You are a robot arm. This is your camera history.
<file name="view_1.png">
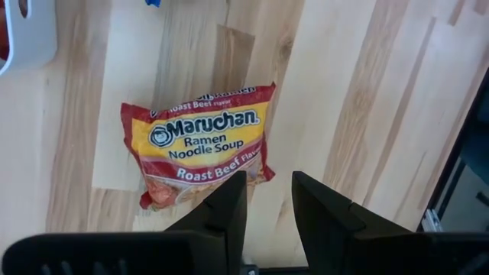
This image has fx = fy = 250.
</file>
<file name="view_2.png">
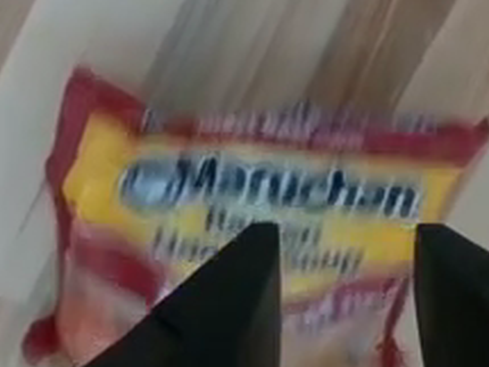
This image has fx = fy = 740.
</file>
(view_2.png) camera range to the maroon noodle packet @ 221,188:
22.5 cm
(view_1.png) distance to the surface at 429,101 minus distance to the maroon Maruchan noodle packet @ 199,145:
12.6 cm
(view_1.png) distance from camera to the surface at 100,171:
24.1 cm
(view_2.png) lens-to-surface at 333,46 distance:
26.3 cm
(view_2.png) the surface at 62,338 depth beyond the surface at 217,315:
17.9 cm
